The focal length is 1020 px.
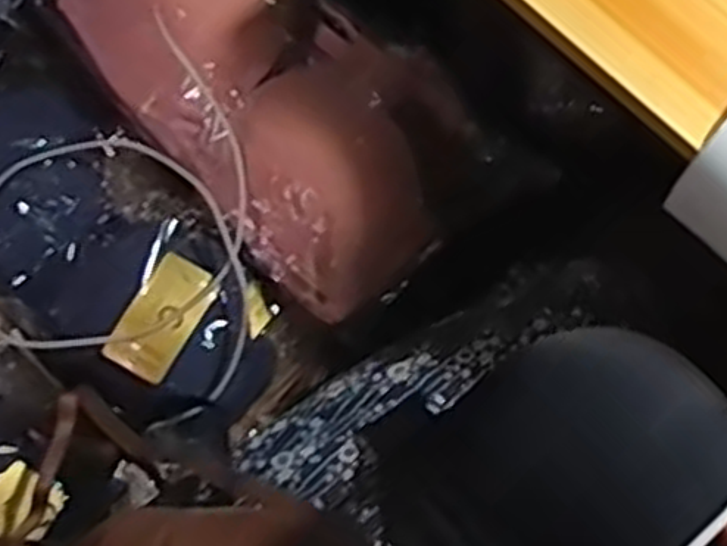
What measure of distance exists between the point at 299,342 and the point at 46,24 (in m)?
0.258

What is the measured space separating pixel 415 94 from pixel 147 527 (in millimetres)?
276

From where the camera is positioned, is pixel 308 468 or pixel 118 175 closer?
pixel 308 468

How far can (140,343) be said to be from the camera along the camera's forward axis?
0.588 m

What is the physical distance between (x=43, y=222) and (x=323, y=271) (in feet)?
0.564

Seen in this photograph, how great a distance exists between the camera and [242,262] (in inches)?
23.64

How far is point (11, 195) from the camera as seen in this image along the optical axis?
2.021 feet

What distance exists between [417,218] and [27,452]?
26.0 cm

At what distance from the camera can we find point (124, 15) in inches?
23.39

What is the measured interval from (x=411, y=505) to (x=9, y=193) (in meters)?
0.373

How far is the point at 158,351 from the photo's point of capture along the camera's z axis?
0.591 m

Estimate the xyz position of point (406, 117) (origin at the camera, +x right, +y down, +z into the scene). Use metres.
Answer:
(0.025, -0.090, 0.586)

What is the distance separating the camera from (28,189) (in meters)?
0.619

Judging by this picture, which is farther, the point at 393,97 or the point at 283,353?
the point at 283,353

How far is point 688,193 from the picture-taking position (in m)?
0.416

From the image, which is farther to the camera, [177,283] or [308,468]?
[177,283]

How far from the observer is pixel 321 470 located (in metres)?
0.546

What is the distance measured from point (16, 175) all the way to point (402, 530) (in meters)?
0.375

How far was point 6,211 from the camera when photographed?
61.6 centimetres

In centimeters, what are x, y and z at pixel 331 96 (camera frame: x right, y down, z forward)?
(-1.8, -9.9, 57.3)

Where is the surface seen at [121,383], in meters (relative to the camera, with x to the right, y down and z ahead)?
(-0.139, 0.063, 0.606)
